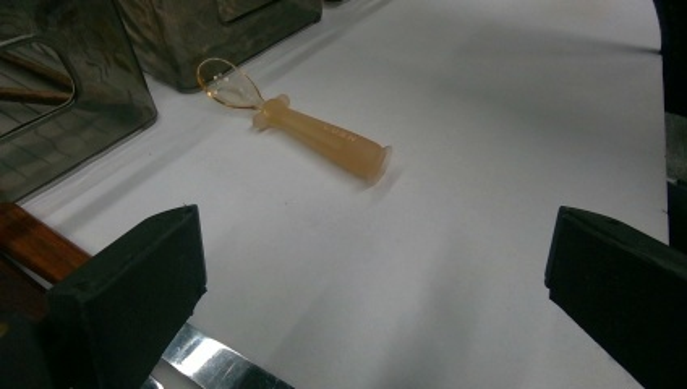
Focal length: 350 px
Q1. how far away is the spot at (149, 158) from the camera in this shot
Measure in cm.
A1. The depth of the spot at (149, 158) is 18.1 centimeters.

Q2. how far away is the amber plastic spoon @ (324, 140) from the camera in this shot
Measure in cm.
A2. The depth of the amber plastic spoon @ (324, 140) is 18.2 centimeters.

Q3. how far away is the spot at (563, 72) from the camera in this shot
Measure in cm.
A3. The depth of the spot at (563, 72) is 27.0 centimeters.

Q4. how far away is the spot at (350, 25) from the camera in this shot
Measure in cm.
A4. The depth of the spot at (350, 25) is 29.8 centimeters.

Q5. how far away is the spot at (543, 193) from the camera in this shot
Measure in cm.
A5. The depth of the spot at (543, 193) is 18.3 centimeters.

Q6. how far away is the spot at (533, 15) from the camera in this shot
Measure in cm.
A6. The depth of the spot at (533, 15) is 33.8 centimeters.

